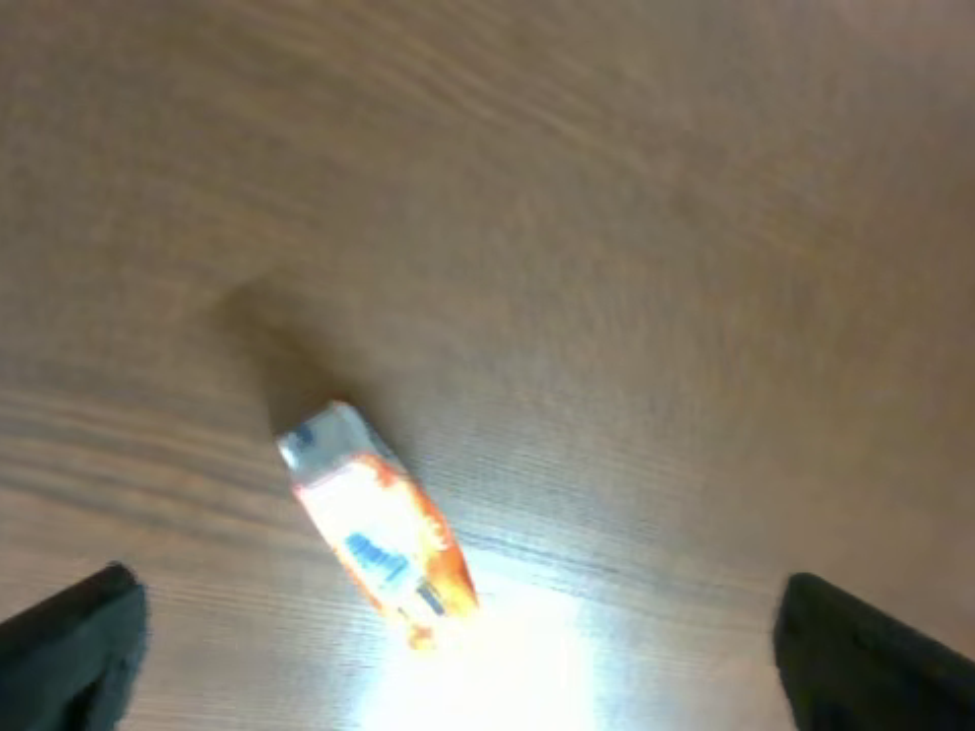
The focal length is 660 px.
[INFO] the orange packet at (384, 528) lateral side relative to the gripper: left
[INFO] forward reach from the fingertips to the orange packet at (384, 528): 3.2 in
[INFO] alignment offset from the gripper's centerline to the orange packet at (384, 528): left 0.8 in, then down 2.0 in
